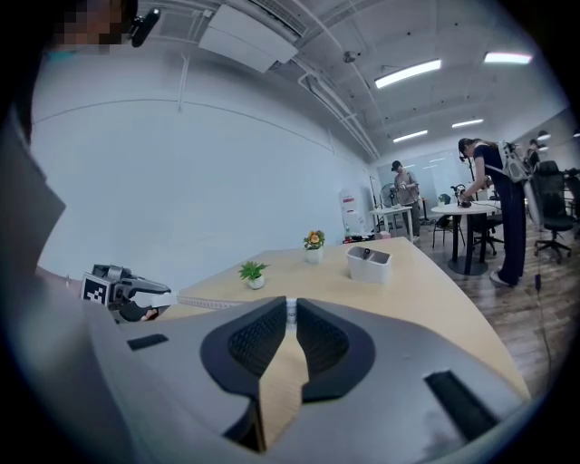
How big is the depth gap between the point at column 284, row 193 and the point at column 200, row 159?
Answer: 59.9 cm
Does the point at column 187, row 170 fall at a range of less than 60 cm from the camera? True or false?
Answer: False
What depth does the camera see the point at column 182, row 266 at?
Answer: 75.4 cm
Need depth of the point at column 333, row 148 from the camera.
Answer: 271.4 cm
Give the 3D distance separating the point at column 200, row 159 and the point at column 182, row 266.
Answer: 81.0 cm
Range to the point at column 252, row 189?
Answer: 121.4 cm
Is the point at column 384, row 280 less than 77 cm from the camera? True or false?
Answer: True
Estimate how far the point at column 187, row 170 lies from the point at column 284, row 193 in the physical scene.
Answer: 96.5 cm
